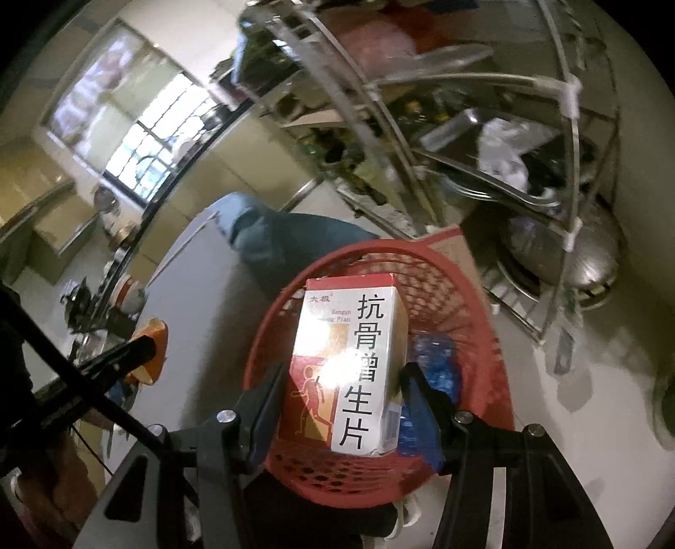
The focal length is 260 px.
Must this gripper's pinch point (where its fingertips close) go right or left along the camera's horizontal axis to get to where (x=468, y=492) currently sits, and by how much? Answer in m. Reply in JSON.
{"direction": "right", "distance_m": 0.030}

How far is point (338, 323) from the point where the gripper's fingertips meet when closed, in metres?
0.03

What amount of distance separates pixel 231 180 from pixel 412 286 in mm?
1567

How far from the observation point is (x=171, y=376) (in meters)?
0.27

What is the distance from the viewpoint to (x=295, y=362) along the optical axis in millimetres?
113

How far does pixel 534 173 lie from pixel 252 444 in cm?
38.2

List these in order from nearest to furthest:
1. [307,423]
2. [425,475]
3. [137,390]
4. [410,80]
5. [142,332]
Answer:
[307,423]
[425,475]
[142,332]
[410,80]
[137,390]

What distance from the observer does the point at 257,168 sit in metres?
1.43

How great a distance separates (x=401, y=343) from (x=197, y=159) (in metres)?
1.70

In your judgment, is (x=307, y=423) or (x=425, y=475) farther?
(x=425, y=475)

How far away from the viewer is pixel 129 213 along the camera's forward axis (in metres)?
1.59

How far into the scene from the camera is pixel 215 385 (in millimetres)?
240

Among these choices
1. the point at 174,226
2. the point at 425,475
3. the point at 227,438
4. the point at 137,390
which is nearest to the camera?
the point at 227,438

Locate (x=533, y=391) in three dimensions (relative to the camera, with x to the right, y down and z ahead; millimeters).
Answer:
(480, 235, 491)

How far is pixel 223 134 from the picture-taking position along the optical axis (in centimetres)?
122.2

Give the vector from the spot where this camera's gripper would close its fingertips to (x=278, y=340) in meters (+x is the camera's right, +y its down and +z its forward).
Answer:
(-0.074, 0.012, 0.163)

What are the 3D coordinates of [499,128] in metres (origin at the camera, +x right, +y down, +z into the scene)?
(0.272, -0.291, 0.313)

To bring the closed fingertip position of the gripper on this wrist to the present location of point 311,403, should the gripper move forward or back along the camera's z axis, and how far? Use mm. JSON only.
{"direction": "back", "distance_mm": 28}

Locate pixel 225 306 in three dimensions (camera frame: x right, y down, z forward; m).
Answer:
(-0.130, 0.010, 0.270)

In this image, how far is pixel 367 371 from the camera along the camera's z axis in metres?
0.10

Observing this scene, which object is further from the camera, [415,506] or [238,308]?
[415,506]

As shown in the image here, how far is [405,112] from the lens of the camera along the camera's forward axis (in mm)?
590

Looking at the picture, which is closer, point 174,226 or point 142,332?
point 142,332

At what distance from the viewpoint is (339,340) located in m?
0.11

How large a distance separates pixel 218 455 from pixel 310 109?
0.94m

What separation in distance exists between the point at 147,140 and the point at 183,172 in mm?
952

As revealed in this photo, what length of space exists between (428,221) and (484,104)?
41.2 cm
